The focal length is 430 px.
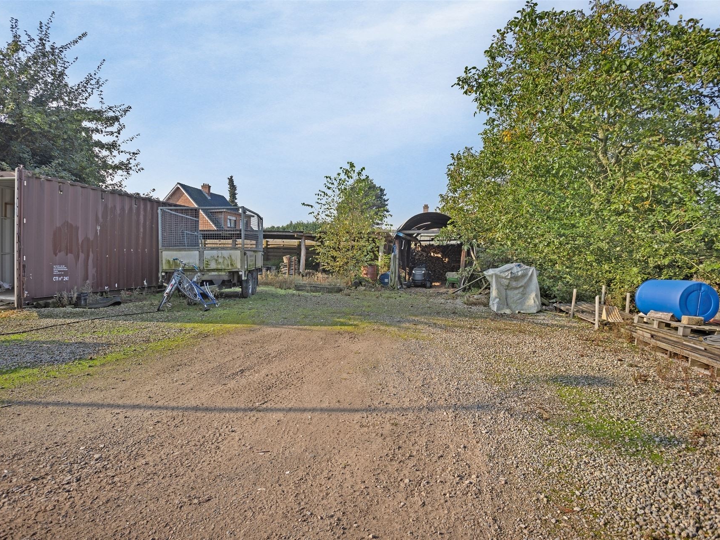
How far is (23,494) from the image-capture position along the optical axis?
248 centimetres

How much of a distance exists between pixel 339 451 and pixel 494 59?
1180cm

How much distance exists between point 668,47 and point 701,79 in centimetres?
90

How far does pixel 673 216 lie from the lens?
7986 mm

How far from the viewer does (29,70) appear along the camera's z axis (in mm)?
13131

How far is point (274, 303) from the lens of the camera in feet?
37.8

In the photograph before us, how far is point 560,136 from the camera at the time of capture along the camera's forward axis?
999 centimetres

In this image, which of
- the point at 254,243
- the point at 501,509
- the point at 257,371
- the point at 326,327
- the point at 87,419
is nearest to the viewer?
the point at 501,509

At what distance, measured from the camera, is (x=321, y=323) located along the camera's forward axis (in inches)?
347

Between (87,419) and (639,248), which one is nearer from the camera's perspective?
(87,419)

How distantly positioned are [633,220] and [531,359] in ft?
14.9

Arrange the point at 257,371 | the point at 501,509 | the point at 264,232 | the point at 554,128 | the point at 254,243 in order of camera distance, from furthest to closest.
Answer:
the point at 264,232
the point at 254,243
the point at 554,128
the point at 257,371
the point at 501,509

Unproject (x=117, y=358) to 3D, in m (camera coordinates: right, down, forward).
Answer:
(-3.15, 1.16, 5.54)

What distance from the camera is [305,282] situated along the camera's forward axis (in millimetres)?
16921

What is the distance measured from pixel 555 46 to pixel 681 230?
5150 mm

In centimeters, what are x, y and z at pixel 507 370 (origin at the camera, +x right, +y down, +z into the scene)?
(197, 134, 579)

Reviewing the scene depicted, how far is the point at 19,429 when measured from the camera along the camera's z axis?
3.34 metres

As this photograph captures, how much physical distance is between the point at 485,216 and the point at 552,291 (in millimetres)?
3082

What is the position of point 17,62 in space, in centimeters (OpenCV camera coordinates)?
(-1046, -632, 1295)

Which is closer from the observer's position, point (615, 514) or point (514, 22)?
point (615, 514)

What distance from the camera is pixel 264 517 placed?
94.3 inches

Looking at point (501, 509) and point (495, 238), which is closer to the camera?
point (501, 509)

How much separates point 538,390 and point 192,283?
7.81m
